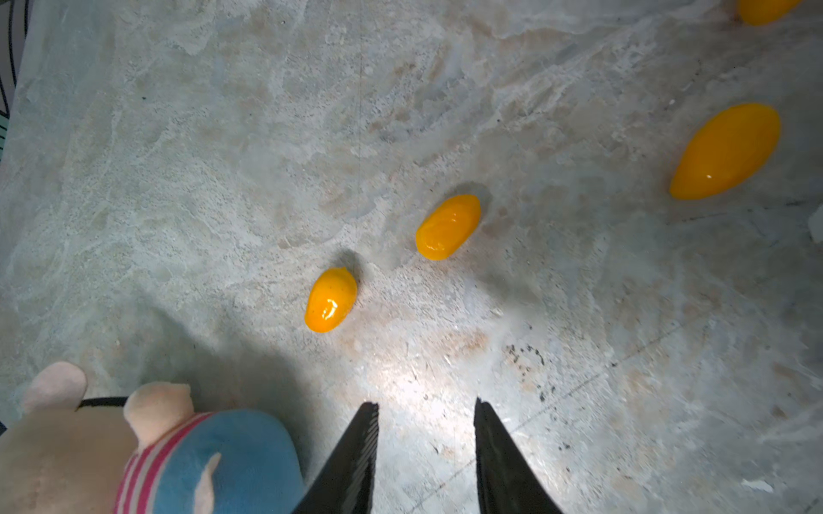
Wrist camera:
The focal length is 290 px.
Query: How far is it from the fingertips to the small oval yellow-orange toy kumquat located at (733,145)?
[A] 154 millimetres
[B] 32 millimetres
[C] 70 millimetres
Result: A
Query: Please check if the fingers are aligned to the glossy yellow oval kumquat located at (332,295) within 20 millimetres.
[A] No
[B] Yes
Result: A
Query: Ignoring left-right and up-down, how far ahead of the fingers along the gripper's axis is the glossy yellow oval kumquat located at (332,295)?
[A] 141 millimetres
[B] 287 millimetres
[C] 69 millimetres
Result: C
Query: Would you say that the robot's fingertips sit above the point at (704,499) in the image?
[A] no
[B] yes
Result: B
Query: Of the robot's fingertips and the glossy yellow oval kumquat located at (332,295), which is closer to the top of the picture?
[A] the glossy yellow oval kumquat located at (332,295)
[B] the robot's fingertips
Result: A
